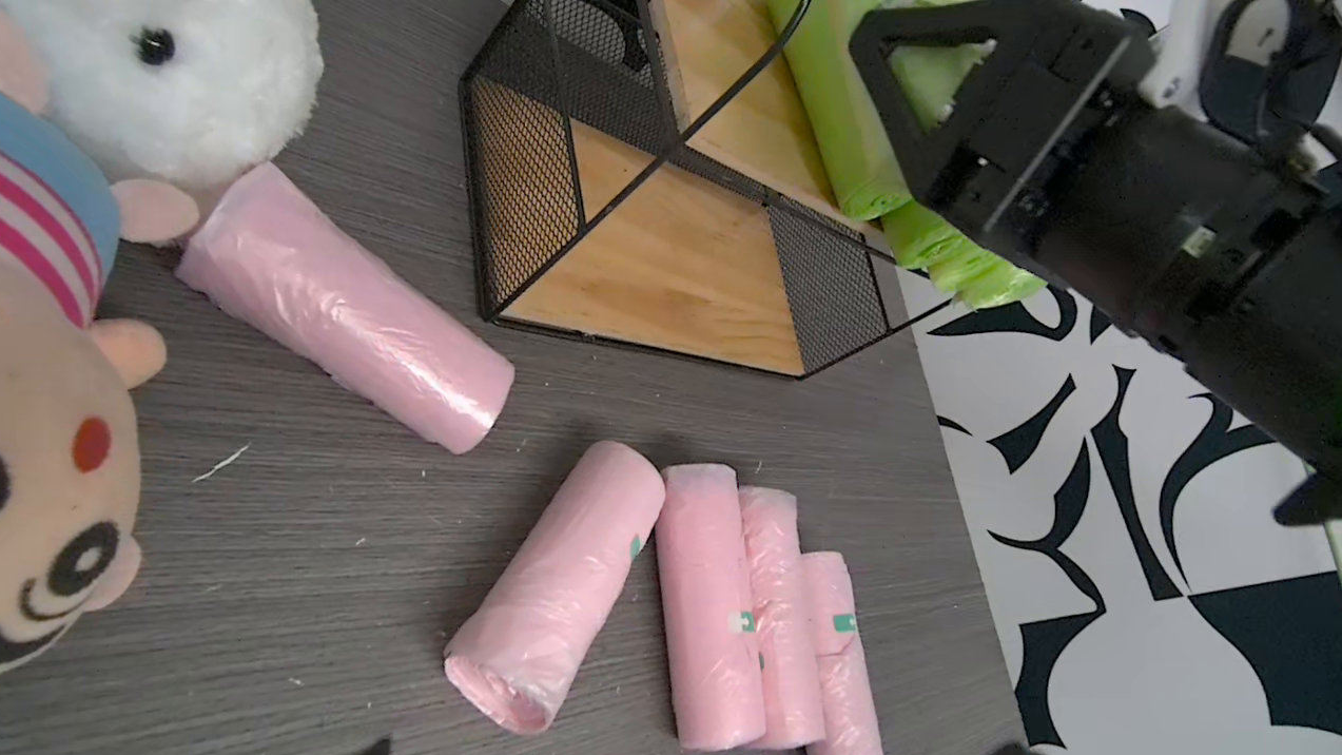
Does the pink roll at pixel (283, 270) have a width smaller than 0.02 m?
=> No.
Determine whether the pink roll must move left or right to become horizontally centred in the image.
=> Right.
